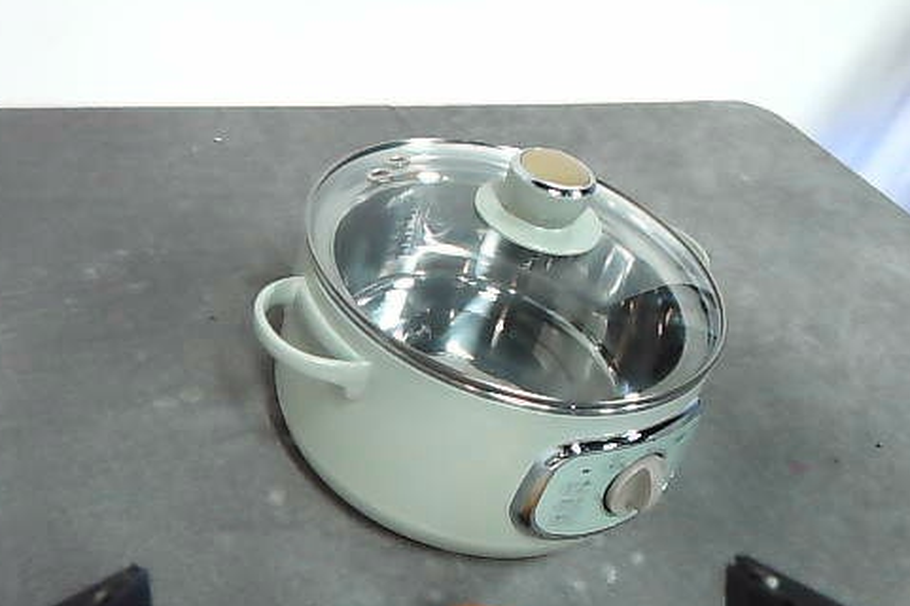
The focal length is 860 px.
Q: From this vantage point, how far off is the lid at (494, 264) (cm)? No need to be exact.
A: 45 centimetres
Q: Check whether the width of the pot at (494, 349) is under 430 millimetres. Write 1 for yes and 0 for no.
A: 1
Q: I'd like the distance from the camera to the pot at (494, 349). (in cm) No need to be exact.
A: 56 centimetres
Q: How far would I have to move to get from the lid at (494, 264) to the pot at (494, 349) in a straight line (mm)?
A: 117 millimetres
